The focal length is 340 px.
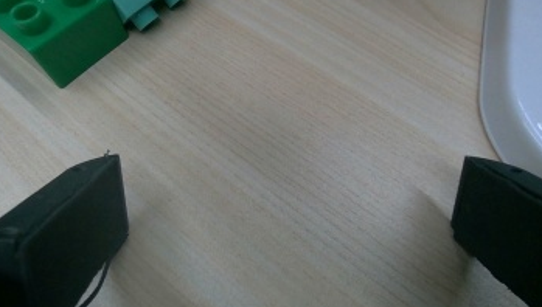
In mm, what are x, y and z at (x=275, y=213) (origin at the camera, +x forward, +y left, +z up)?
(100, -1, -17)

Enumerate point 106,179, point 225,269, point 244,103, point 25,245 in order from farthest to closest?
point 244,103
point 225,269
point 106,179
point 25,245

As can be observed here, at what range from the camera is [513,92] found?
0.11m

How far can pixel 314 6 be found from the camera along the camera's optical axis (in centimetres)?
13.6

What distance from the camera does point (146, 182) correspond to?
0.10 metres

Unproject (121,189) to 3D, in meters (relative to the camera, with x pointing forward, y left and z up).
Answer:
(0.079, 0.035, -0.009)

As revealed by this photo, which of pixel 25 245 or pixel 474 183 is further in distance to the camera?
pixel 474 183

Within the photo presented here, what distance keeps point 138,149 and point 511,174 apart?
99 mm

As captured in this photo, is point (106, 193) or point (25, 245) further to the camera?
point (106, 193)

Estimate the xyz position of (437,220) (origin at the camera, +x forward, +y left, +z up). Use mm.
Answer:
(100, -48, -20)

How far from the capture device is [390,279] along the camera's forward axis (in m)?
0.09

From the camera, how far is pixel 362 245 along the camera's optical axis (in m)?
0.10

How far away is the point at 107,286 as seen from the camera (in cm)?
8.9

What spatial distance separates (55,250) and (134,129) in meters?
0.06

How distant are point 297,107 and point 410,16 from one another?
0.07 meters

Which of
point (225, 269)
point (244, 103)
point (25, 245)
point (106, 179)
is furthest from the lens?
point (244, 103)

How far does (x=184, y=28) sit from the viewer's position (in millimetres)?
129

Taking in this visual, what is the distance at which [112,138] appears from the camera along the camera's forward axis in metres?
0.11

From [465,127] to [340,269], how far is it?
64 mm

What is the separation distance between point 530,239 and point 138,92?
114 mm

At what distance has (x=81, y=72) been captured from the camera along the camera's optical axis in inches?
4.62

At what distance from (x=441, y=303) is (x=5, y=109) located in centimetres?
14.8

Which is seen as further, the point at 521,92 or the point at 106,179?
the point at 521,92
